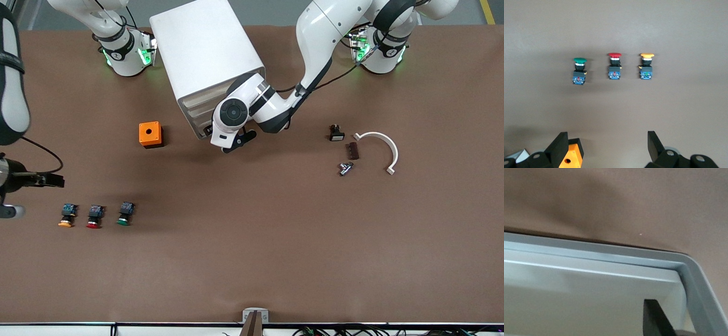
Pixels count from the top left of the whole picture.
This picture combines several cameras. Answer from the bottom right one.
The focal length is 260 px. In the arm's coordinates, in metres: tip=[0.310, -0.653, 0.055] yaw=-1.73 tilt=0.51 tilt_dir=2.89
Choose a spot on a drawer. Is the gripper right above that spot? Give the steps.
Drawer: pixel (534, 279)
Going straight down, the gripper lands at: (566, 313)
Offset right in the image ≈ -0.030 m
Offset up in the image ≈ -0.013 m (measured in the arm's xy plane; from this camera angle, the point appears above the landing spot)
Image right, in the arm's axes = (cos(yaw), sin(yaw)) = (cos(-1.73), sin(-1.73)) = (-0.159, -0.987)
Image up, in the arm's axes = (-sin(yaw), cos(yaw)) = (0.987, -0.159)
Move = offset right * image right + offset up * image up = -0.030 * (-0.159, -0.987) + (-0.013) * (0.987, -0.159) = (-0.008, 0.032) m
New position = tip + move = (0.310, -0.653) + (-0.008, 0.032) = (0.302, -0.621) m
Distance to move = sqrt((-0.008)^2 + 0.032^2) = 0.033 m
Lined up (within 0.02 m)? 0.033 >= 0.02, so no
